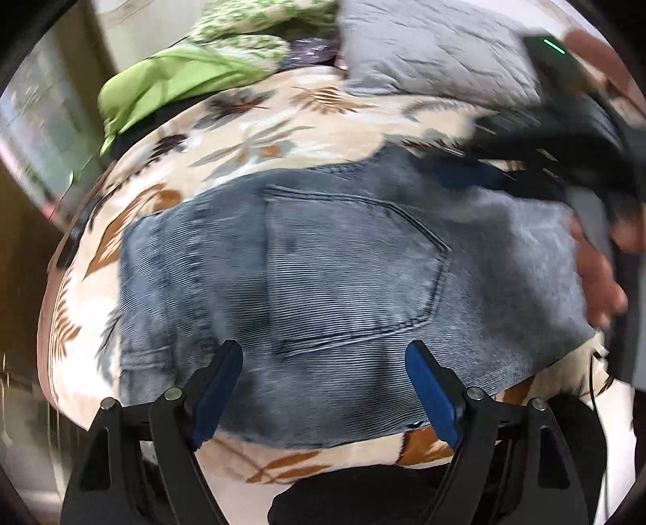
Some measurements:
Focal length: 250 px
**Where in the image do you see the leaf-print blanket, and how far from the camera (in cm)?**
(257, 133), 31 cm

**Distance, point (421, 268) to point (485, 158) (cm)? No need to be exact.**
9

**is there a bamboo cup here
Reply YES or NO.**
NO

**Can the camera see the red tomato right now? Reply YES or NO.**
NO

